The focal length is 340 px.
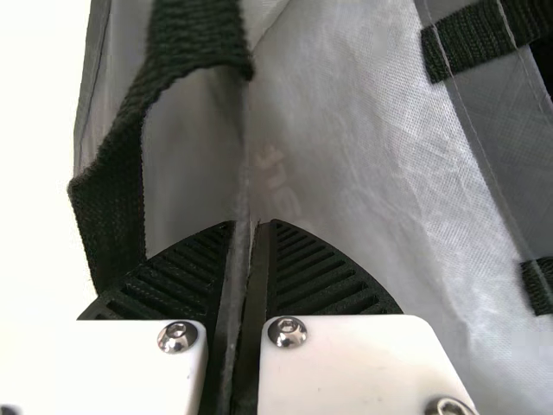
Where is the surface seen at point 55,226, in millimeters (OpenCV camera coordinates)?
(-251, 22, 381)

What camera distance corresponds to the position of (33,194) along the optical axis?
377 mm

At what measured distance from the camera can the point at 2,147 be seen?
0.374 meters

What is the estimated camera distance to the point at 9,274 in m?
0.347

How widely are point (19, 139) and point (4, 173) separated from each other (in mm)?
42

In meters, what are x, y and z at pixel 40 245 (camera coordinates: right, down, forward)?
(-0.259, 0.043, 0.368)

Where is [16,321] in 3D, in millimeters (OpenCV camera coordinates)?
(-263, 116, 340)

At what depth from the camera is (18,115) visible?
0.382m

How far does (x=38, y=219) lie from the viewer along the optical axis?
0.374 m

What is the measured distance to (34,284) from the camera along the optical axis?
1.168ft

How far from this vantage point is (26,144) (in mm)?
384

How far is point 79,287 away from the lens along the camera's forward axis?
377 mm

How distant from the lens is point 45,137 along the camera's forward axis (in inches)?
15.41
